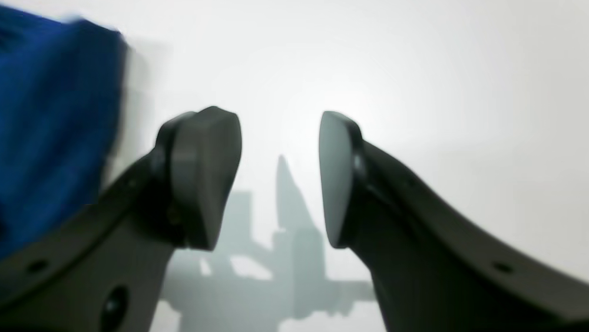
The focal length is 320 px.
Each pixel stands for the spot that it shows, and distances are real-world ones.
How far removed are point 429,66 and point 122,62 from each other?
7.58 inches

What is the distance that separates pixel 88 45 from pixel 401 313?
0.666 ft

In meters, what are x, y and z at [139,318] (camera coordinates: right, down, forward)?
(-0.038, 0.037, 0.079)

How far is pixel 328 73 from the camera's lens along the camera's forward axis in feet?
0.661

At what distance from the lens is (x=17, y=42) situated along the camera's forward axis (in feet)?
0.614

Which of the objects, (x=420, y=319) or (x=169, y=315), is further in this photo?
(x=169, y=315)

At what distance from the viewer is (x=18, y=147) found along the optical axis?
0.170 meters

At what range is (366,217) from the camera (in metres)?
0.086

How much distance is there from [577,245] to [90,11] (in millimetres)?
341

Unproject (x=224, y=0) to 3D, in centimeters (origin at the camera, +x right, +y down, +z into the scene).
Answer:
(-4.4, -10.5, 19.9)

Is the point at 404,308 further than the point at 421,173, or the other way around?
the point at 421,173

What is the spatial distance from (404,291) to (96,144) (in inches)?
7.31

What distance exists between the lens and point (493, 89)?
0.203 m

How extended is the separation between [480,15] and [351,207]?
18.6 centimetres

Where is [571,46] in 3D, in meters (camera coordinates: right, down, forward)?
(0.174, -0.075, 0.202)

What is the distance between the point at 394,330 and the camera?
79 mm

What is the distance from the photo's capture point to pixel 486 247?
0.059m

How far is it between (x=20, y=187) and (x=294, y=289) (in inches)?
6.57

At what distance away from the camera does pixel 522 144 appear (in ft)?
0.670

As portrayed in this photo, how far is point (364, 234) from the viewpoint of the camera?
8.8cm

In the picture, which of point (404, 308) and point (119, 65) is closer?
point (404, 308)
